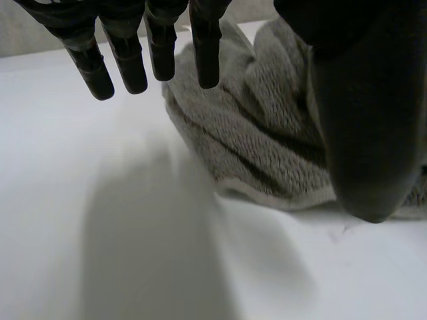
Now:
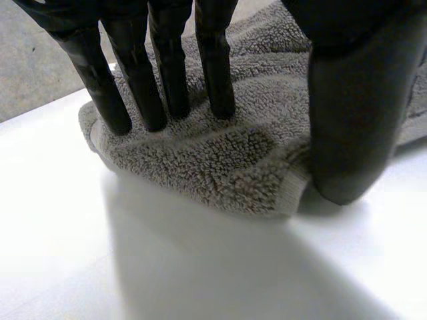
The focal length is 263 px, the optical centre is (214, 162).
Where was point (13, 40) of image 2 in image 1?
out of view
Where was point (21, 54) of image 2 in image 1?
out of view
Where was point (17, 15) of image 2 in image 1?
out of view
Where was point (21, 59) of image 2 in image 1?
out of view
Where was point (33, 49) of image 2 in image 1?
out of view
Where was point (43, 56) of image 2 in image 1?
out of view
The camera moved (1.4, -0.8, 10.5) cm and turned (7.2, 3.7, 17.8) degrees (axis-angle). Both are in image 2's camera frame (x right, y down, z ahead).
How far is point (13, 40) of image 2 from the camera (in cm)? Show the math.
In image 1: out of view, so can't triangulate
Estimated depth: about 48.4 cm
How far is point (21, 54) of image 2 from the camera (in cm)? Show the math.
In image 1: out of view, so can't triangulate
Estimated depth: about 49.6 cm
